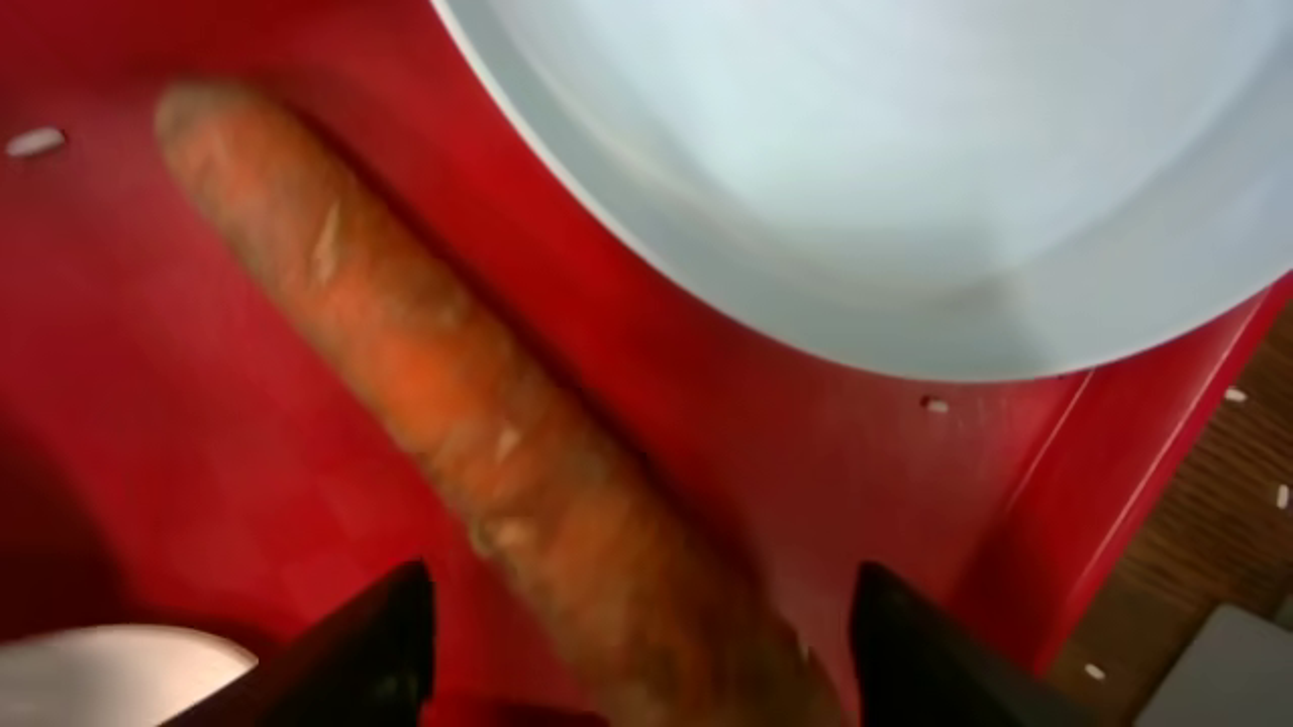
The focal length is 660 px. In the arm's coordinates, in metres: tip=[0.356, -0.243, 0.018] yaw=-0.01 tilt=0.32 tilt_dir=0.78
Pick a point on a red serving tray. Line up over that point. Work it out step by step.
Red serving tray: at (122, 406)
Going straight down, the gripper lands at: (640, 597)
Error right in the image ≈ -0.073 m
Error up in the image ≈ 0.025 m
Image right, in the arm's axes = (cos(yaw), sin(yaw)) = (cos(-0.01), sin(-0.01)) = (1.000, -0.010)
Image up, in the arm's axes = (-sin(yaw), cos(yaw)) = (0.010, 1.000)
Move = error right × image right + error up × image up = -0.073 × (1.000, -0.010) + 0.025 × (0.010, 1.000) = (-0.073, 0.026) m
Target = tip + move = (0.356, -0.243) + (-0.073, 0.026) = (0.283, -0.217) m
Distance to move = √((-0.073)² + 0.026²) = 0.077 m
Lined up to begin with (within 0.02 m)? 0.077 ≥ 0.02, so no
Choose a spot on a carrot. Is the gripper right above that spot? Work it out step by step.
Carrot: at (487, 445)
Going straight down, the gripper lands at: (640, 597)
Error right in the image ≈ -0.020 m
Error up in the image ≈ 0.024 m
Image right, in the arm's axes = (cos(yaw), sin(yaw)) = (cos(-0.01), sin(-0.01)) = (1.000, -0.010)
Image up, in the arm's axes = (-sin(yaw), cos(yaw)) = (0.010, 1.000)
Move = error right × image right + error up × image up = -0.020 × (1.000, -0.010) + 0.024 × (0.010, 1.000) = (-0.020, 0.024) m
Target = tip + move = (0.356, -0.243) + (-0.020, 0.024) = (0.336, -0.219) m
Distance to move = √((-0.020)² + 0.024²) = 0.031 m
Lined up (within 0.02 m)? 0.031 ≥ 0.02, so no
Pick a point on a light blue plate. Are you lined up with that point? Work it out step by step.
Light blue plate: at (869, 162)
Going straight down, the gripper lands at: (640, 597)
Error right in the image ≈ 0.042 m
Error up in the image ≈ 0.062 m
Image right, in the arm's axes = (cos(yaw), sin(yaw)) = (cos(-0.01), sin(-0.01)) = (1.000, -0.010)
Image up, in the arm's axes = (-sin(yaw), cos(yaw)) = (0.010, 1.000)
Move = error right × image right + error up × image up = 0.042 × (1.000, -0.010) + 0.062 × (0.010, 1.000) = (0.043, 0.062) m
Target = tip + move = (0.356, -0.243) + (0.043, 0.062) = (0.399, -0.181) m
Distance to move = √(0.043² + 0.062²) = 0.075 m
Lined up (within 0.02 m)? 0.075 ≥ 0.02, so no
